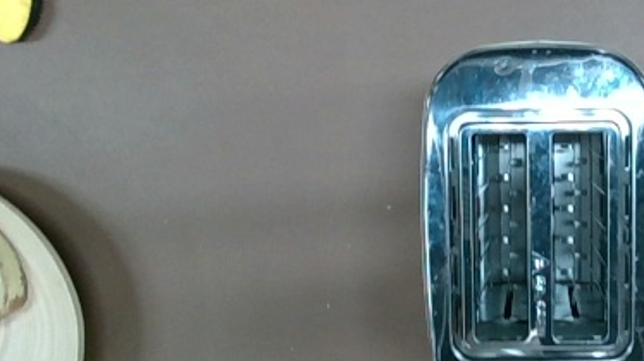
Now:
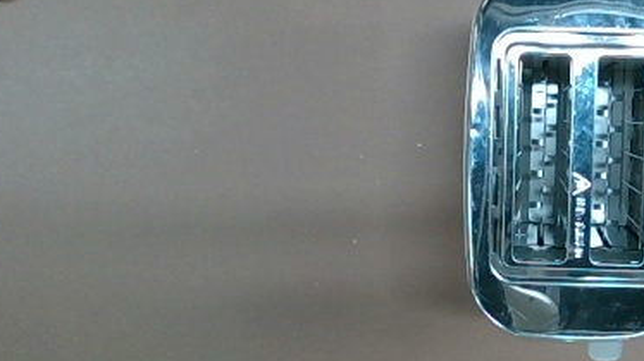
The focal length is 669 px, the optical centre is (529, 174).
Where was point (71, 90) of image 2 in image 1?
[37, 165]
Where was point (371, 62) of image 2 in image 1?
[336, 126]
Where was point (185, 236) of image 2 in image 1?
[157, 306]
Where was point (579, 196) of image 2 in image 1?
[538, 275]
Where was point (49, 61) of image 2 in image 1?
[13, 136]
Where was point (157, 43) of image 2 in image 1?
[121, 115]
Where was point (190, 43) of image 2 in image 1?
[154, 114]
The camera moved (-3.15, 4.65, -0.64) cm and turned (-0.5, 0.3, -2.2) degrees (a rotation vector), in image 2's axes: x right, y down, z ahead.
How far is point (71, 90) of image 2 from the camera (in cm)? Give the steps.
Match in image 1: (37, 165)
Lens distortion: too large to triangulate
Depth: about 61.6 cm
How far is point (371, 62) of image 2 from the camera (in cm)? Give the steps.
Match in image 1: (336, 126)
Lens distortion: small
Corrected for the turn = (336, 126) rotated by (0.5, -0.3, 2.2) degrees = (334, 113)
Parallax in y = 113 - 62 = 51 px
Pixels from centre = 113 - 174 = -61 px
Depth = (focal length * move down - pixels from centre * move ahead) / parallax = (669 * 4.65 - (-61) * (-0.64)) / 51 = (3110.85 - 39.04) / 51 = 3071.81 / 51 = 60.2 cm
